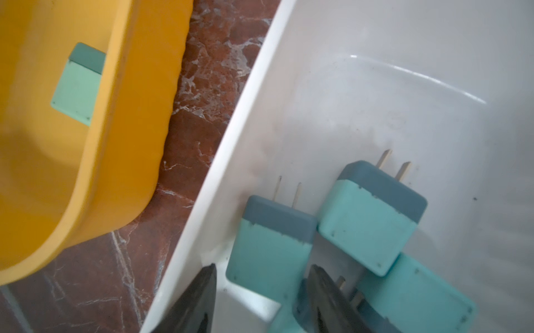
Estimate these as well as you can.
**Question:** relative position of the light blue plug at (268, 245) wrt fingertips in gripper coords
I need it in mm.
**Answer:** 4 mm right, 7 mm up, 11 mm forward

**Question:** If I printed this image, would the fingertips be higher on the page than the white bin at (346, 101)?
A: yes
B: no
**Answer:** B

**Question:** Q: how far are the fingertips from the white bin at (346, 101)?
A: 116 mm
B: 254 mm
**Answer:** A

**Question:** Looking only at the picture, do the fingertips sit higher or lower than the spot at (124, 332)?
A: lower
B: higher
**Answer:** B

